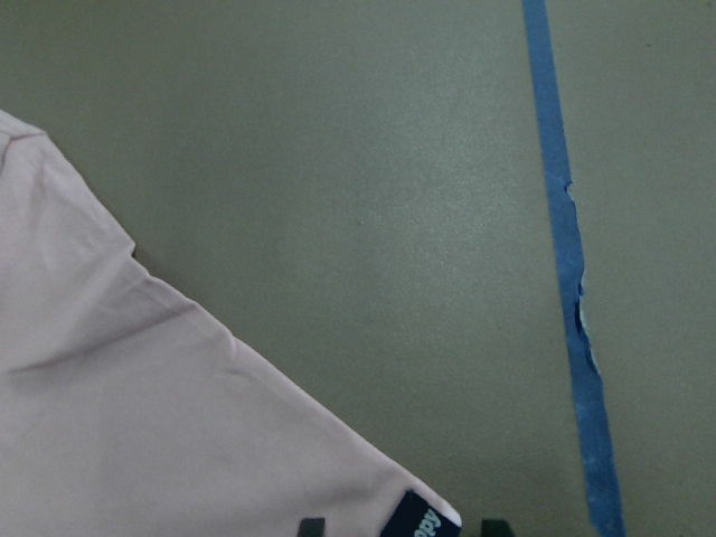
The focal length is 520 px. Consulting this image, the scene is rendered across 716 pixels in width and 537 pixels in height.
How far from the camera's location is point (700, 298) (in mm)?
179

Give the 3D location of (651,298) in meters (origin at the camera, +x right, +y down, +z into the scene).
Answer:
(0.101, 0.011, 0.180)

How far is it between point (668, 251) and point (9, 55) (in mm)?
282

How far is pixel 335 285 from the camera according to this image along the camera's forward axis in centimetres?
18.4

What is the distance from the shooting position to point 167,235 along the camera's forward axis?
193 millimetres

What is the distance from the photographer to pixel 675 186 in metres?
0.195

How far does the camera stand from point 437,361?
17.4 centimetres

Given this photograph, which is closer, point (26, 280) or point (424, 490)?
point (424, 490)

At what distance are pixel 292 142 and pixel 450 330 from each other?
9.6 cm

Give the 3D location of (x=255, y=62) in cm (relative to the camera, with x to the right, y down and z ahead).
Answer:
(-4.4, -8.8, 22.2)

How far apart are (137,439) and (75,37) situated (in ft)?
0.585

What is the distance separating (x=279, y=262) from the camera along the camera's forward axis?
7.41 inches

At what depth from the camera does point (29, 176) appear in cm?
20.1

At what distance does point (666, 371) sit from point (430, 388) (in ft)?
0.256

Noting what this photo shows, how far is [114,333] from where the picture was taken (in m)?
0.180

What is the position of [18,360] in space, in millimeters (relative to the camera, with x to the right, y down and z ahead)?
(-117, 32, 177)

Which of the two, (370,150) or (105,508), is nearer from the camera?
(105,508)

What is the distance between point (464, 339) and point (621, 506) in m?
0.068

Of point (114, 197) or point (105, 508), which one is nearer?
point (105, 508)

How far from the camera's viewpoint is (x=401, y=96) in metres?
0.213

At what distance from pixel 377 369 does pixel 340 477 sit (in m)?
0.035
